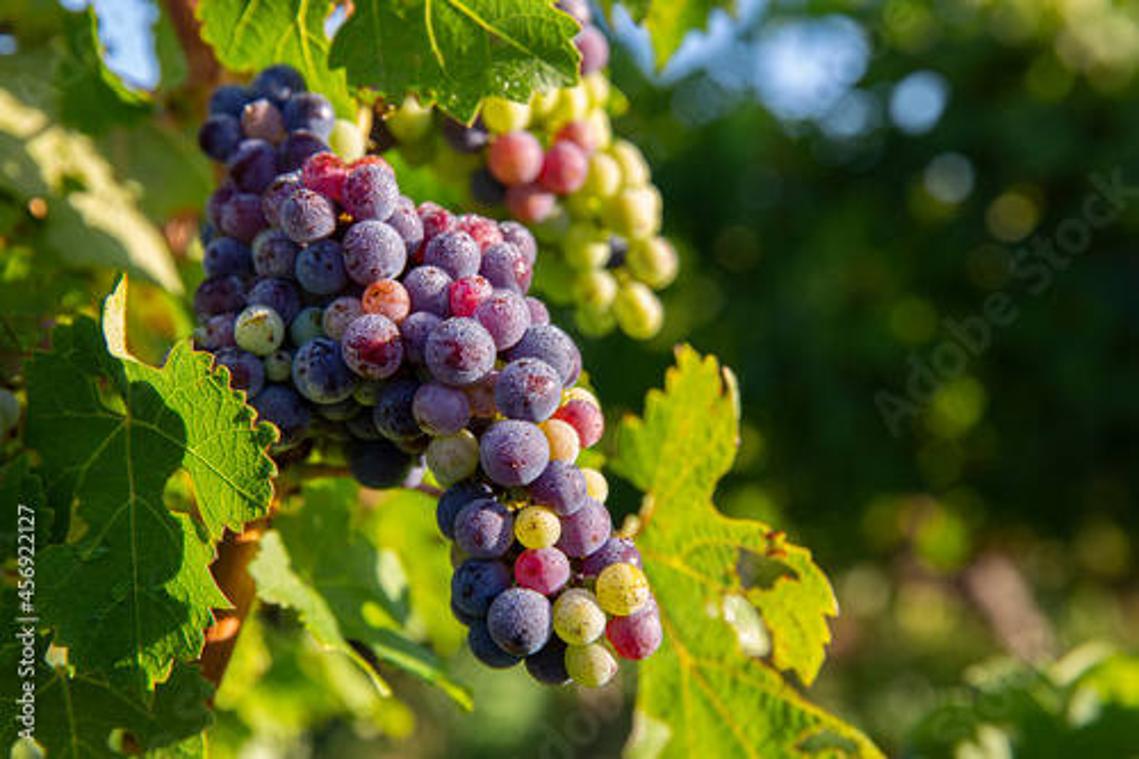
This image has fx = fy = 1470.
The estimate for the length of the ripening grape bunch at pixel (418, 377) is 152 millimetres.
Measured across, the purple grape at pixel (520, 621) comes to 13 millimetres.
The distance from the green leaf at pixel (126, 507) to the ripening grape bunch at pixel (418, 377) is 69 millimetres.
Along the camera's viewing axis, the ripening grape bunch at pixel (418, 377) is 323 millimetres out.
The ripening grape bunch at pixel (418, 377) is approximately 71 millimetres in width.
The picture puts the green leaf at pixel (126, 507) at a depth of 320 millimetres.
